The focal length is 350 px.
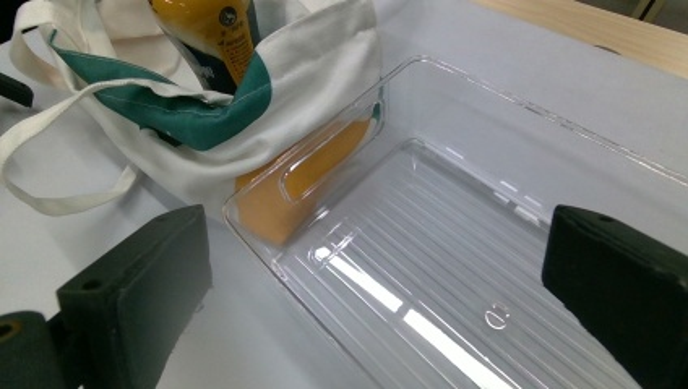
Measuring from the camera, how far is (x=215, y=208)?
0.24m

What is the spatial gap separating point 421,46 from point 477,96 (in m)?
0.09

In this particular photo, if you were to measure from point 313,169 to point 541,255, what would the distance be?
0.499ft

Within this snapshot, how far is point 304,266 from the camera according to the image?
0.23m

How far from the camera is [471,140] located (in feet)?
0.90

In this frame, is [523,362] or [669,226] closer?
[523,362]

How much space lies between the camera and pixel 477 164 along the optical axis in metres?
0.26

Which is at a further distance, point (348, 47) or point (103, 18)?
point (103, 18)

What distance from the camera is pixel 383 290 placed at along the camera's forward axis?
218 mm

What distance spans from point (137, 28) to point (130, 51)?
0.074ft

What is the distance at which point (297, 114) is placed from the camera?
202mm

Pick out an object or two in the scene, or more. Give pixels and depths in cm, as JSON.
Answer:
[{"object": "bag", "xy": [245, 122], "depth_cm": 19.9}, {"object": "tray", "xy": [455, 268], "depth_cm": 22.0}, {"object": "bottle", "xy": [216, 33], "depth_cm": 20.3}]

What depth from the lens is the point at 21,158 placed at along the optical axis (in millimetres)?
323

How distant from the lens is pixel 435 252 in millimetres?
227

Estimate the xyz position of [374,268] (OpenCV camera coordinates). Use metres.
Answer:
(0.020, 0.048, 0.227)

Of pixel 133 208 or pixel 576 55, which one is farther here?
pixel 576 55

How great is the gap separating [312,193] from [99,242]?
16.6 cm

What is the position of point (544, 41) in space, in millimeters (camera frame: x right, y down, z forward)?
(188, -143, 328)
